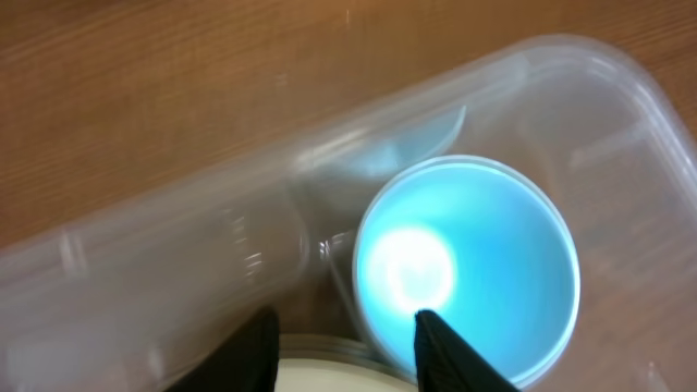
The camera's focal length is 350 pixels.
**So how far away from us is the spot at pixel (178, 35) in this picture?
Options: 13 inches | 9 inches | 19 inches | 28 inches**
9 inches

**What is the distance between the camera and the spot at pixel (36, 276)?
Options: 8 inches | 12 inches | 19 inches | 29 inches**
8 inches

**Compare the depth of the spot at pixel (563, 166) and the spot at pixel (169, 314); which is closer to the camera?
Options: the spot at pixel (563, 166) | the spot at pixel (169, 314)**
the spot at pixel (169, 314)

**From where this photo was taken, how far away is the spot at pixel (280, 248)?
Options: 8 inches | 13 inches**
8 inches

